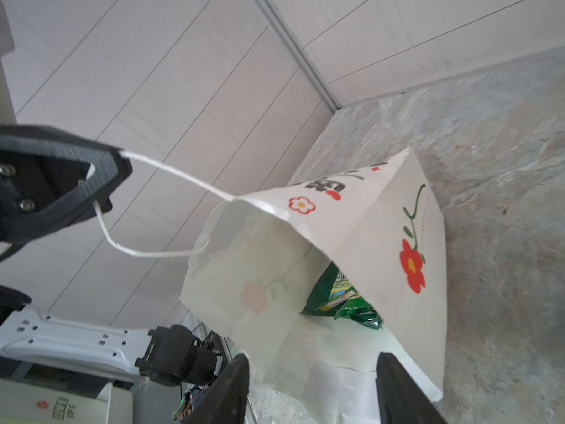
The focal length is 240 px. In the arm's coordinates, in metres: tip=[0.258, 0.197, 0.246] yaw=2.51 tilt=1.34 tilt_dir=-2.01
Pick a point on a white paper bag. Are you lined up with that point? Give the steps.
White paper bag: at (361, 218)
Spot straight below the gripper: below the picture
Offset right in the picture ≈ 0.023 m
Offset up in the picture ≈ 0.091 m
Picture right, in the arm's axes = (cos(yaw), sin(yaw)) = (cos(2.51), sin(2.51)) = (-0.807, 0.590)
Picture up, in the arm's axes = (-sin(yaw), cos(yaw)) = (-0.590, -0.807)
Move = offset right × picture right + offset up × picture up = 0.023 × (-0.807, 0.590) + 0.091 × (-0.590, -0.807) = (-0.072, -0.060) m
Goal = tip + move = (0.258, 0.197) + (-0.072, -0.060) = (0.186, 0.137) m
Length of the move = √((-0.072)² + (-0.060)²) = 0.094 m
Lined up (within 0.02 m)? 0.094 ≥ 0.02, so no
